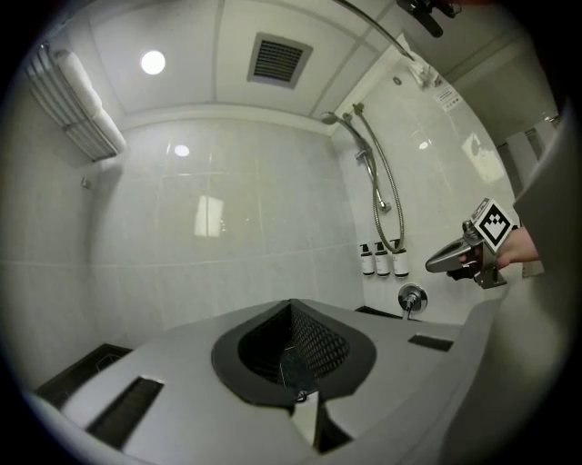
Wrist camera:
the surface at x=209, y=196 z distance from camera = 55.3 cm.
true distance the surface at x=335, y=108 to the surface at x=219, y=212 = 95.7 cm.
estimated depth of the surface at x=400, y=293 = 51.5 cm.
the surface at x=180, y=137 observed depth = 53.8 cm.
camera-to-surface at x=384, y=201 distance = 59.9 cm.
farther item, the surface at x=260, y=173 vs the surface at x=219, y=212 = The surface at x=260, y=173.
the surface at x=335, y=108 depth estimate = 70.8 cm.
the surface at x=400, y=293 to the surface at x=209, y=196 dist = 99.3 cm.
